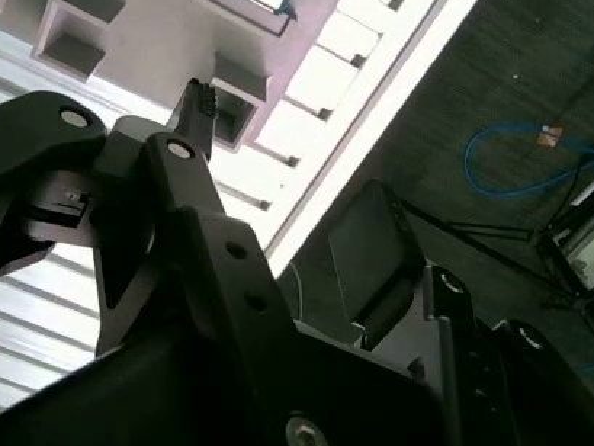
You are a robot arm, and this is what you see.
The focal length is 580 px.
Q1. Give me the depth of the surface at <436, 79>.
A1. 125.3 centimetres.

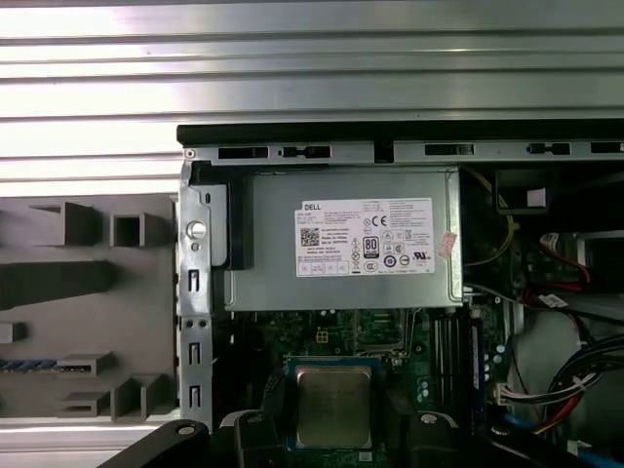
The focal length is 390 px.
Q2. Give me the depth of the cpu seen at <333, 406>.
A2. 15.0 centimetres.

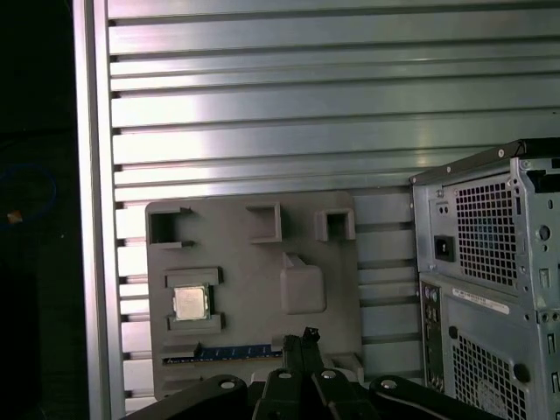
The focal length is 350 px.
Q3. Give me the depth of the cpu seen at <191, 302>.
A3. 34.7 centimetres.

